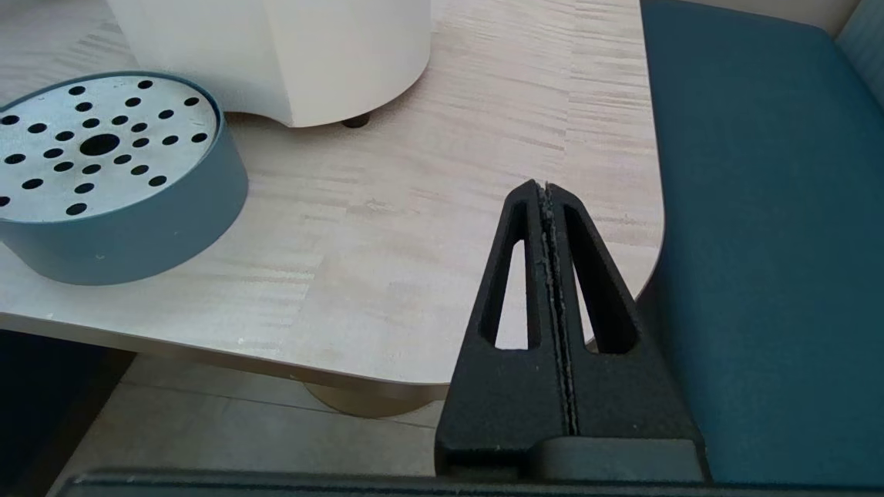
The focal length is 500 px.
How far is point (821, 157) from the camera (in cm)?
80.5
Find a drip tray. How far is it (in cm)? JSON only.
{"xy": [107, 173], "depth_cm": 24.5}
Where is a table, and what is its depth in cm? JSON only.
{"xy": [478, 157], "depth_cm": 33.4}
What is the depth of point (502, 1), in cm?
48.3
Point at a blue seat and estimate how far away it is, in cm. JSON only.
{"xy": [787, 251], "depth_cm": 67.0}
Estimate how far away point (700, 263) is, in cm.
64.9
